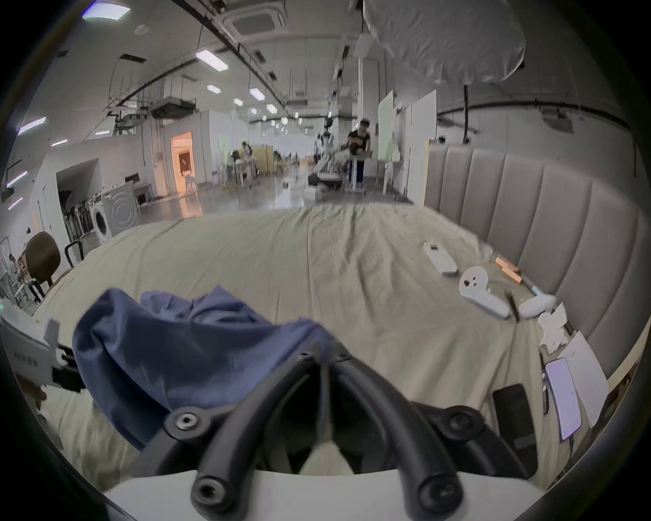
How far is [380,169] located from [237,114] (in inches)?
232.89

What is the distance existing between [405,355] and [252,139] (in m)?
7.913

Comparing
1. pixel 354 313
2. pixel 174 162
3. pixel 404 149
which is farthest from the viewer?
pixel 174 162

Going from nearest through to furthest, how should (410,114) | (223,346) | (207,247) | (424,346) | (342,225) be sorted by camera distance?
1. (223,346)
2. (424,346)
3. (207,247)
4. (342,225)
5. (410,114)

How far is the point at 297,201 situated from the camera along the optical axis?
309.8 centimetres

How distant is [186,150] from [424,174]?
26.201 ft

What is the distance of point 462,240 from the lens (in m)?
0.548

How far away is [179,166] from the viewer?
5.361 m

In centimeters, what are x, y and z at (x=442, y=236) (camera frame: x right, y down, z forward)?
(39.7, -8.2, 57.3)

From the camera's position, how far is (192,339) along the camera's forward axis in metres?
0.192

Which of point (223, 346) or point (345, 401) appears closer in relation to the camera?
point (345, 401)

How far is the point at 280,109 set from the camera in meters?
5.616

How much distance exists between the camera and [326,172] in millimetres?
3729

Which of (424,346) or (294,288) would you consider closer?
(424,346)

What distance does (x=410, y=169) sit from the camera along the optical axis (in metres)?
2.854

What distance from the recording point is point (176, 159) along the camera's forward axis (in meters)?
5.102

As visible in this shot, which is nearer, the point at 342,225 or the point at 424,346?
the point at 424,346

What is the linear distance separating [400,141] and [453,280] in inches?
148.85

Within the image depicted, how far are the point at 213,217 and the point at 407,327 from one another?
0.922m

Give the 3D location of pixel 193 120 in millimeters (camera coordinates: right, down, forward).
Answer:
(-4771, -5053, 4572)

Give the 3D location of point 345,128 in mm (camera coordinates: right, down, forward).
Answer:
(701, -4749, 5859)

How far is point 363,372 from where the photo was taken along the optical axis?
0.076 m

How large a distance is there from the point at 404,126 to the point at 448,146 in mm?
3092
